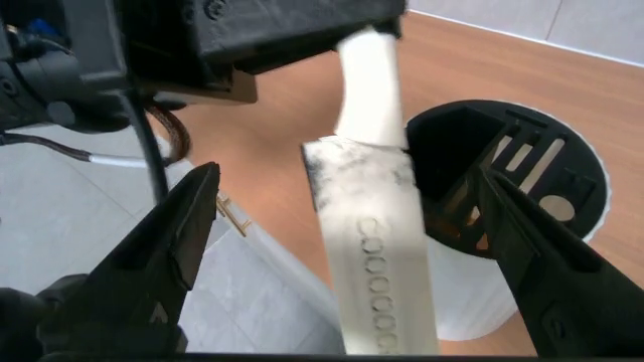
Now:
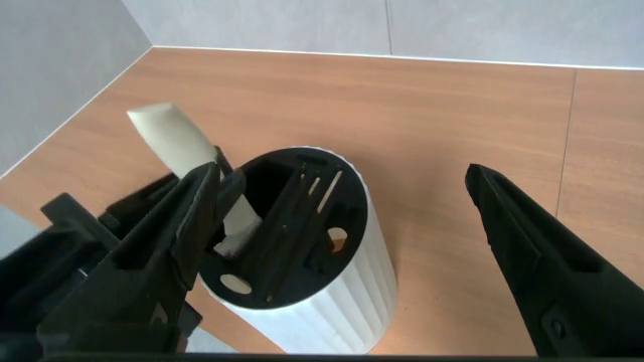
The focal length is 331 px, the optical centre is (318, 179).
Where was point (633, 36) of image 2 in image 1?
out of view
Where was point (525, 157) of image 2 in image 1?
out of view
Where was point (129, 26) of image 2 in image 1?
out of view
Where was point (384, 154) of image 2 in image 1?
hidden
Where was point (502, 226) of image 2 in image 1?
on the gripper
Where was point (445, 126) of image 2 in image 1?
[604, 130]
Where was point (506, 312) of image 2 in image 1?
out of view
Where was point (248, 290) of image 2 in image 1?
[455, 234]
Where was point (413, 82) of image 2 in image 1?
[568, 76]
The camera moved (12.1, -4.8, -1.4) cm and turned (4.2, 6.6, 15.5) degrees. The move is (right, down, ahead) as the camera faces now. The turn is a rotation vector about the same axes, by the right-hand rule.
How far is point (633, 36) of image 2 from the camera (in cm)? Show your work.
Same point in image 1: out of view, so can't triangulate
Estimated depth ≈ 47.3 cm
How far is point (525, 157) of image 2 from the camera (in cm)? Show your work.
Same point in image 1: out of view, so can't triangulate
Estimated depth ≈ 45.9 cm
